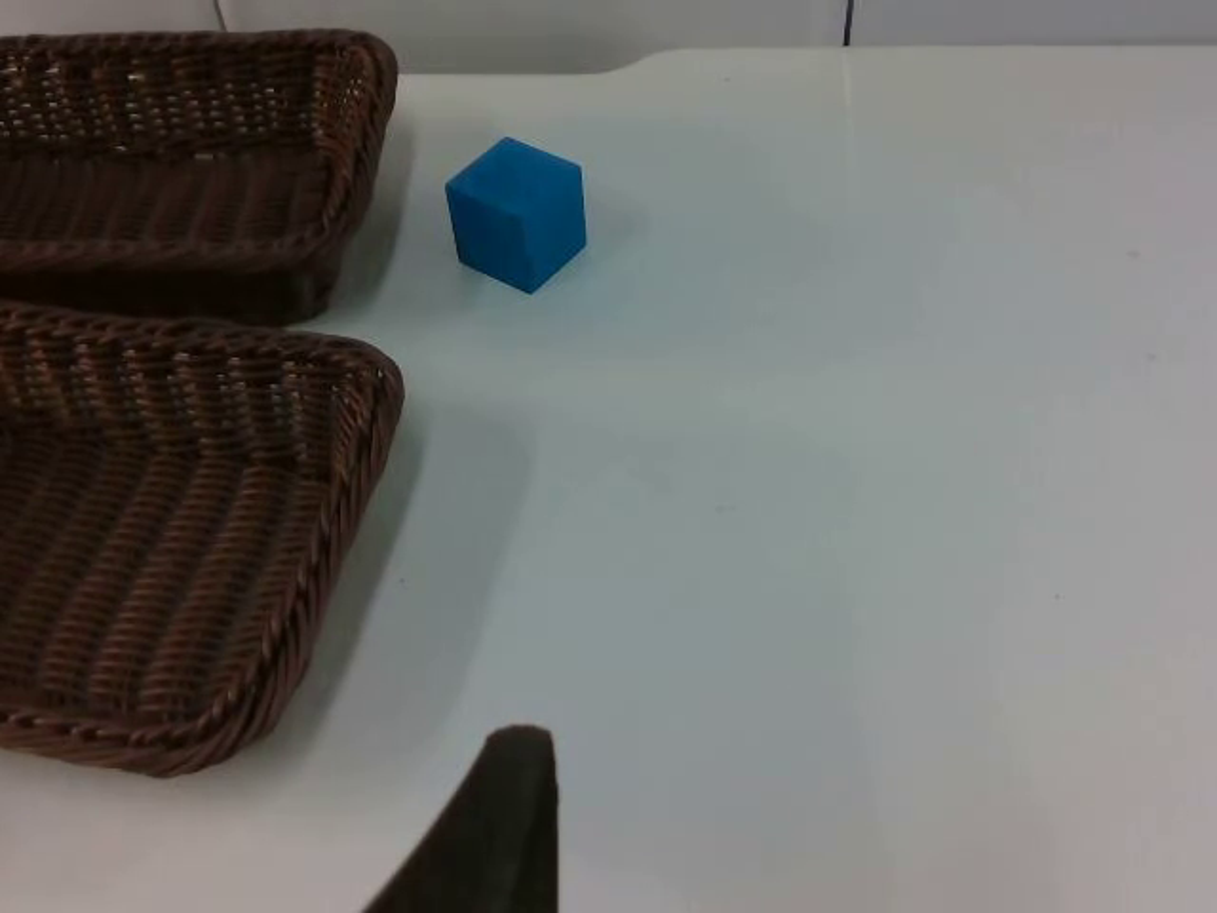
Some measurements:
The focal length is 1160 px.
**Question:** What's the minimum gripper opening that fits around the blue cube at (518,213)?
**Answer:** 77 millimeters.

